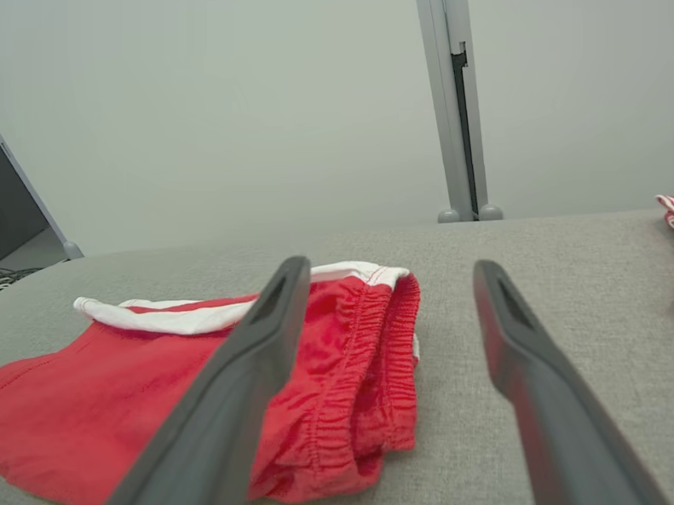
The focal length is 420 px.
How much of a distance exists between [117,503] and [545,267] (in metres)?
0.303

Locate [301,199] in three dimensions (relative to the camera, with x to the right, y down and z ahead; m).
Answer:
(-0.066, -0.101, 0.799)

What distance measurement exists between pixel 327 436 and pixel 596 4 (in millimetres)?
596

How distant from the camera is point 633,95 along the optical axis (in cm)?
51.0

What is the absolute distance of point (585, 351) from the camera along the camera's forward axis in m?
0.217

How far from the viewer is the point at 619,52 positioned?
1.613ft

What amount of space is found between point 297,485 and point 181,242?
874mm

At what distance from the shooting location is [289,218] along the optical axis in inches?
32.79

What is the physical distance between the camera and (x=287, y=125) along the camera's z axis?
2.385 ft

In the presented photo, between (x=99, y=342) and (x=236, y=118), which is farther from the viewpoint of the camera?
(x=236, y=118)

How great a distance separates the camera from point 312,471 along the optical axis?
174 mm

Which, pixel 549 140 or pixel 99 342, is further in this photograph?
pixel 549 140

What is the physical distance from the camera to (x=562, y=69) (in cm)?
52.8

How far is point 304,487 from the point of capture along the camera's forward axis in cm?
17.9

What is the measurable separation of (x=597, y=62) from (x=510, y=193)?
22.2 centimetres

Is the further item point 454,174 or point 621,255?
point 454,174

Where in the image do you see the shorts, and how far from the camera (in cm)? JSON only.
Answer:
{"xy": [135, 390], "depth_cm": 28.1}

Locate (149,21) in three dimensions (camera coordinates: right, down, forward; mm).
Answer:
(-308, -383, 719)
